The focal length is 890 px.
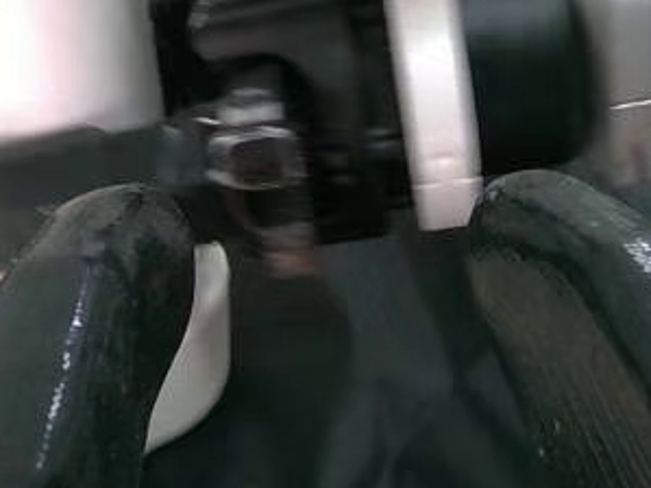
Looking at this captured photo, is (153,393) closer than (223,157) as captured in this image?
Yes

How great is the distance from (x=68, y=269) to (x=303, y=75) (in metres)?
0.080

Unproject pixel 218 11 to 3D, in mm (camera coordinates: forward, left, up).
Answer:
(143, 17, 38)

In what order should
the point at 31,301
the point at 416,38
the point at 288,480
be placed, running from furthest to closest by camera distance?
1. the point at 288,480
2. the point at 416,38
3. the point at 31,301

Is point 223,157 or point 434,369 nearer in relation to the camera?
point 223,157

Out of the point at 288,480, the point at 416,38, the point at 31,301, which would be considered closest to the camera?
the point at 31,301

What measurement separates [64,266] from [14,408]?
0.051 feet

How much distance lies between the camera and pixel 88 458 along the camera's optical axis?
0.210 feet

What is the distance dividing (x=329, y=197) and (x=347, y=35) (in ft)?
0.094

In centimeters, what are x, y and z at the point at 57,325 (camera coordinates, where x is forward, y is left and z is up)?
(6.8, 2.0, -0.6)

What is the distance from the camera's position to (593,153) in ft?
0.530

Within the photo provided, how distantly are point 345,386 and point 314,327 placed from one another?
0.064ft

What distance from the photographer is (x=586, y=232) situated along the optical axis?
0.258 ft

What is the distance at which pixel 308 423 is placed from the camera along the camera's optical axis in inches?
7.91

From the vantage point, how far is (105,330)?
0.070 metres

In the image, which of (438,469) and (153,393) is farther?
(438,469)

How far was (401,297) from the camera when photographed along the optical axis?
231 millimetres

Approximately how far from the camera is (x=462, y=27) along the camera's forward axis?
0.491 ft

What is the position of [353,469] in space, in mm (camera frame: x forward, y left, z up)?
(193, -6, -47)

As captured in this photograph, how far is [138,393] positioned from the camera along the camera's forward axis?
7.7 centimetres

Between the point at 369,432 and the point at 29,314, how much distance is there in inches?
5.50

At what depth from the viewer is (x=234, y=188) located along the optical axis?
14.2cm

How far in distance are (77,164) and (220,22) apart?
0.035 metres
